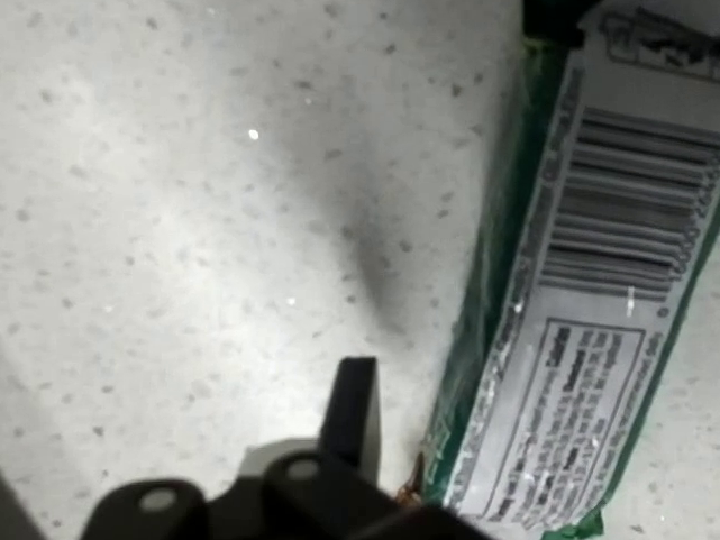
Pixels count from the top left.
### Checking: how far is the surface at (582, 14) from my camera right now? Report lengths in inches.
Its depth is about 4.9 in.

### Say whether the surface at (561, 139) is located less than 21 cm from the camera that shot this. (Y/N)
Y

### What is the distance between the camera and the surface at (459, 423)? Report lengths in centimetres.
Estimated at 15.9 cm.

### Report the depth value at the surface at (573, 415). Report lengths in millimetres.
About 155 mm.

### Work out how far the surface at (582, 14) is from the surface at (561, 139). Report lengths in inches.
I'd say 0.8 in.

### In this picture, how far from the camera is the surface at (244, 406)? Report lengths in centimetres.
That's 18.5 cm.

